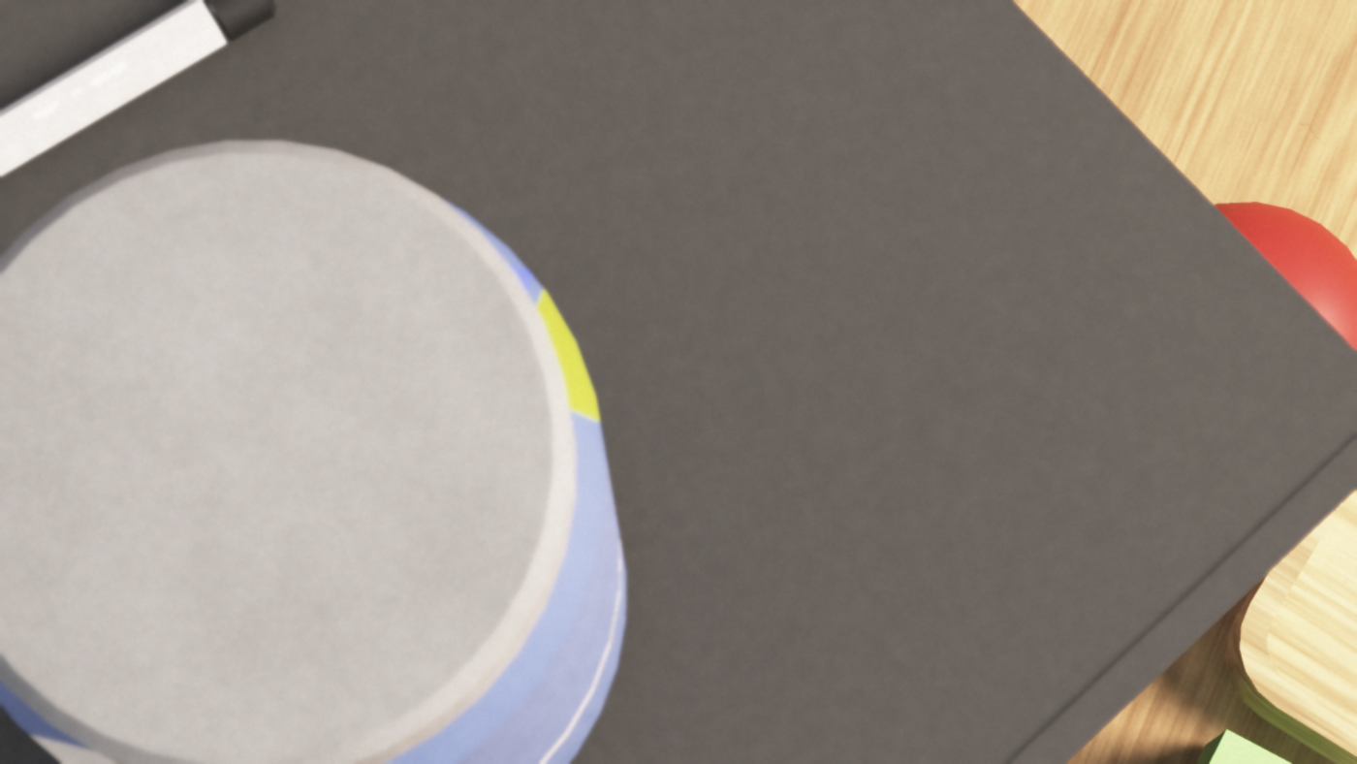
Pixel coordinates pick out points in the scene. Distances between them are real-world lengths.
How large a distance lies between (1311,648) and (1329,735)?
30 millimetres

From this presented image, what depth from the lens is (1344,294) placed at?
2.563 ft

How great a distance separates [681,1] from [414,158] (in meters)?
0.047

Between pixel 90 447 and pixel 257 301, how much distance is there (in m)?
0.025

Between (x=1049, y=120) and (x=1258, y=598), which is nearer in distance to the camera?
(x=1049, y=120)

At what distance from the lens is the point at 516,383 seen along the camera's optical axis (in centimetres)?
39.8

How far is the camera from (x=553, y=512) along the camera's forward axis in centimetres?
39.6

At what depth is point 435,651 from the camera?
392 mm

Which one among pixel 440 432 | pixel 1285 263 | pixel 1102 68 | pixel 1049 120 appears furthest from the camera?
pixel 1102 68

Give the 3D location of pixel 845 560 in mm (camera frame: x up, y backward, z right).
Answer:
(-26, -519, 24)

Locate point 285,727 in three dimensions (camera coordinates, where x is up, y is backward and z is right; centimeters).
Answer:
(-3.8, -39.1, -4.3)

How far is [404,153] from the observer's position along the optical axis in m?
0.531

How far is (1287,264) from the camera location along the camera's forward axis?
2.555 ft

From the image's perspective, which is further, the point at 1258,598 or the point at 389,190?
the point at 1258,598

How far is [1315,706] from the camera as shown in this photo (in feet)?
2.600

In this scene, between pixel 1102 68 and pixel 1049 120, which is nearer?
pixel 1049 120

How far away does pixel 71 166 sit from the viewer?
0.532 metres

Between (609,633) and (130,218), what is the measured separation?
0.336ft

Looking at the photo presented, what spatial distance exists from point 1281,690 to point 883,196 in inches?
11.80

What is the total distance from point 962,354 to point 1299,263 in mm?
273

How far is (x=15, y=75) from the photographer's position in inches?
21.04

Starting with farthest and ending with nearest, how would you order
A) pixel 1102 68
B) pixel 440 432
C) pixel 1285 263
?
pixel 1102 68 → pixel 1285 263 → pixel 440 432

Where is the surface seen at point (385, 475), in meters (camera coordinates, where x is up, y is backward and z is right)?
(-0.010, -0.396, -0.033)
